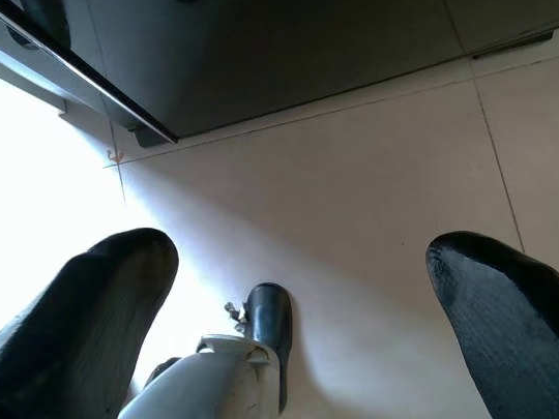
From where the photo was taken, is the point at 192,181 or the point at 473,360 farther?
the point at 192,181

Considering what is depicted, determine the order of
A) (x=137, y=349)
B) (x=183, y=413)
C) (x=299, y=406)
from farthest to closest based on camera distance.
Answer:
(x=299, y=406) → (x=183, y=413) → (x=137, y=349)

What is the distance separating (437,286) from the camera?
0.101 m

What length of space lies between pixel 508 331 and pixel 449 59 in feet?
2.006

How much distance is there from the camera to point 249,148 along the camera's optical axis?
676 mm

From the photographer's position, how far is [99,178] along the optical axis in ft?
2.322

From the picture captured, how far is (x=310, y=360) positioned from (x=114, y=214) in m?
0.397

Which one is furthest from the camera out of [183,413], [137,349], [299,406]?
[299,406]

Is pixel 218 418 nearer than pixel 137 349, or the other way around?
pixel 137 349

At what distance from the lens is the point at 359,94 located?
67.0cm

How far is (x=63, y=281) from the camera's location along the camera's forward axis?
2.73 inches

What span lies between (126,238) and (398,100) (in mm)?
647

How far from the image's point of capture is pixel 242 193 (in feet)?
2.211

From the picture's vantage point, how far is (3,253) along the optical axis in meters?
0.714

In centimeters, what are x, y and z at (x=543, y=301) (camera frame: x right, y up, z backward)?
(4.1, -1.4, -6.7)

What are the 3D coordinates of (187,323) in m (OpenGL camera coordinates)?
(-0.147, -0.182, -0.673)

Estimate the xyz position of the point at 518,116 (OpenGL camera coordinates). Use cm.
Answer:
(37.1, 14.5, -65.8)

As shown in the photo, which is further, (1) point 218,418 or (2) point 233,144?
(2) point 233,144

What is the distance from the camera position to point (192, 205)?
68.3cm

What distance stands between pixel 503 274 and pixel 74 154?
0.762 meters

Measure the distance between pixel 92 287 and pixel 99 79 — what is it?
0.374m

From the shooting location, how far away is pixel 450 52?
56.7cm

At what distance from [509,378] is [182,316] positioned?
0.646 metres
